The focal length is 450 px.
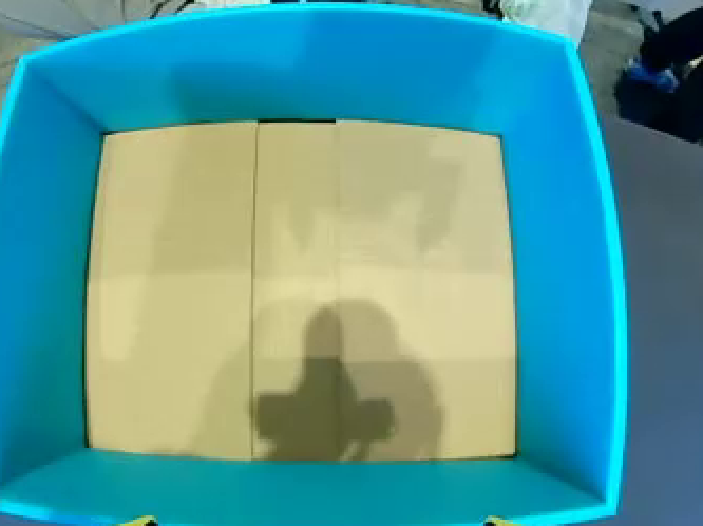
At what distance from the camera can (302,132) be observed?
1.205ft

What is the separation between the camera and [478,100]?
0.332m

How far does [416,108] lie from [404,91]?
1.02 inches

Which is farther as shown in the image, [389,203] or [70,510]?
[389,203]

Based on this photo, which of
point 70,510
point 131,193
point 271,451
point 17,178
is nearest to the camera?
point 70,510

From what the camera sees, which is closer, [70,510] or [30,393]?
[70,510]

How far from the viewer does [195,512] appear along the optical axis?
19.6 cm

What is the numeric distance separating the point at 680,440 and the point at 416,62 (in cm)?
42.9

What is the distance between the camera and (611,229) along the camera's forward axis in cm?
22.5

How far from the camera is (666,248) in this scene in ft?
1.256

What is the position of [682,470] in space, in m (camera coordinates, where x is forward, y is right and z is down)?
(0.337, 0.357, 0.191)

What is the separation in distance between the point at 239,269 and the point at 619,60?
1.802 m

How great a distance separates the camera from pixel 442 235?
35.7 cm

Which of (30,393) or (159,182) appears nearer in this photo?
(30,393)

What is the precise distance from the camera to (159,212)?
0.345 metres

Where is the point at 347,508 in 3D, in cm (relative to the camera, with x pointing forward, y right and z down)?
(21.7, -0.1, 13.2)

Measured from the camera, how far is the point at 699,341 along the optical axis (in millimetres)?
366

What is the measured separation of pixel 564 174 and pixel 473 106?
10.4 centimetres

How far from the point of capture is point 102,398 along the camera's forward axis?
31.1 cm

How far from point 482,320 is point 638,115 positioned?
4.875 ft

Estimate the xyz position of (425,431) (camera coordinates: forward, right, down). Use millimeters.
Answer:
(324, 59, 128)

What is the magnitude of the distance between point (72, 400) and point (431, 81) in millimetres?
369

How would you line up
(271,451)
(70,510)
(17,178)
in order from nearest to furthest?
(70,510), (17,178), (271,451)
